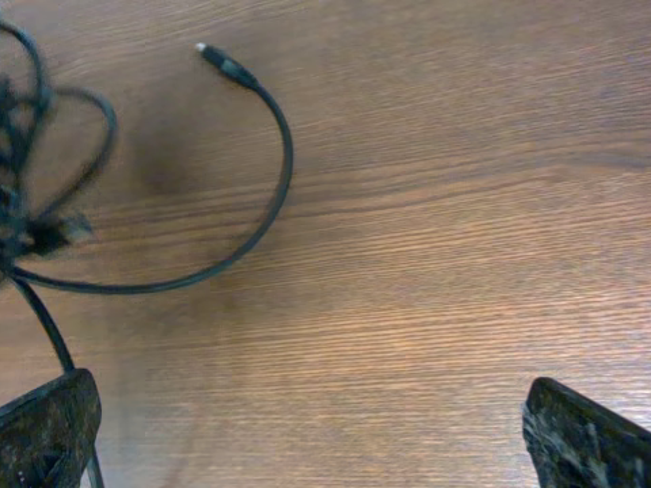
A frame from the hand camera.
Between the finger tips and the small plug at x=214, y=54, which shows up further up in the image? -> the small plug at x=214, y=54
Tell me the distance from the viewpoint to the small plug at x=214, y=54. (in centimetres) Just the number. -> 33.7
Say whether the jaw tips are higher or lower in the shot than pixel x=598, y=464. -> higher
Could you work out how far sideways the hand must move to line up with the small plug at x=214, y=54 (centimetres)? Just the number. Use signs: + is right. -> -7.9
